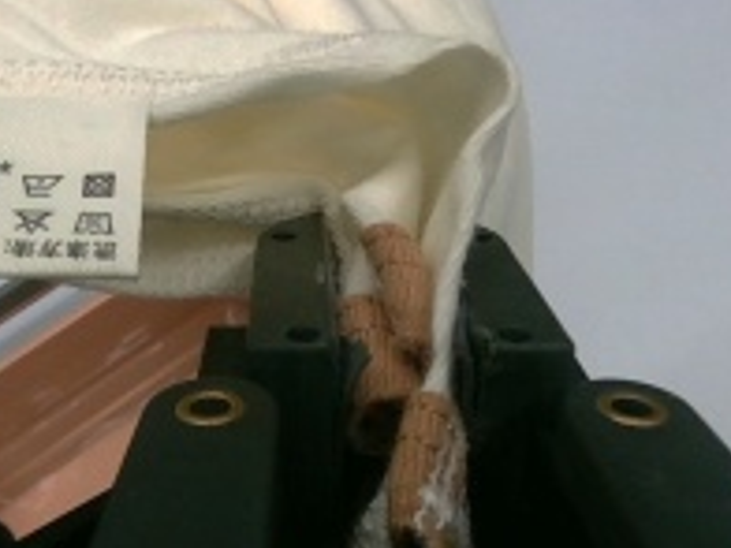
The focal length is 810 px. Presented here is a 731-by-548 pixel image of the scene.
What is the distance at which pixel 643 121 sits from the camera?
1.358 ft

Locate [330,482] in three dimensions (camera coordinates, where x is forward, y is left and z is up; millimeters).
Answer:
(83, 4, -22)

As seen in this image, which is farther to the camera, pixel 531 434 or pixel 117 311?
pixel 117 311

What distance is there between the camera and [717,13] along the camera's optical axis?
443 mm

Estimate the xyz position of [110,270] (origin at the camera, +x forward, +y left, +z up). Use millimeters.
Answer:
(91, 29, 0)

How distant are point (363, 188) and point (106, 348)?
0.274m

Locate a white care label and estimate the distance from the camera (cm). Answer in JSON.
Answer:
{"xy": [31, 184], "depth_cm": 9.3}

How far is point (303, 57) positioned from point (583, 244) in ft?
0.992

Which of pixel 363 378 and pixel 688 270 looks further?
pixel 688 270

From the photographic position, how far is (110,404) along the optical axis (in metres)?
0.357

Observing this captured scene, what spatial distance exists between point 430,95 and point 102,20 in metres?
0.043

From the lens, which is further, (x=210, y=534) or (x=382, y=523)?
(x=382, y=523)

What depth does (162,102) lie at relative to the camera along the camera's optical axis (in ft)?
0.327

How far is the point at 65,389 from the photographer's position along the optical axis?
34.9 cm

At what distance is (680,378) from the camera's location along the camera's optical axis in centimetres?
35.1

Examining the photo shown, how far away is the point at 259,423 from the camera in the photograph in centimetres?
7.2

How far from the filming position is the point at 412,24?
0.369ft
